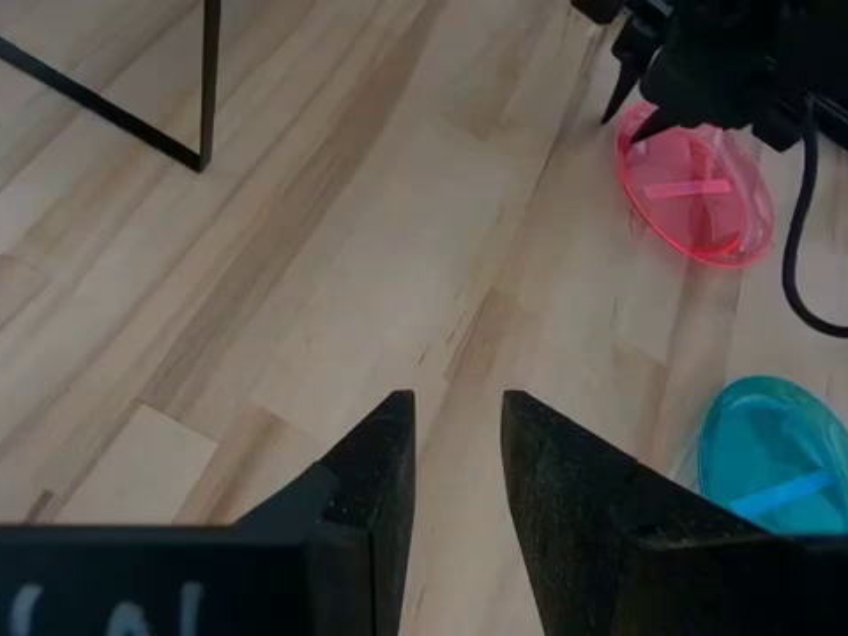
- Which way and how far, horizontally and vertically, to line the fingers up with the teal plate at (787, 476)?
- Correction is 0.248 metres right and 0.179 metres down.
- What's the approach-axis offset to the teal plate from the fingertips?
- Still 0.240 metres.
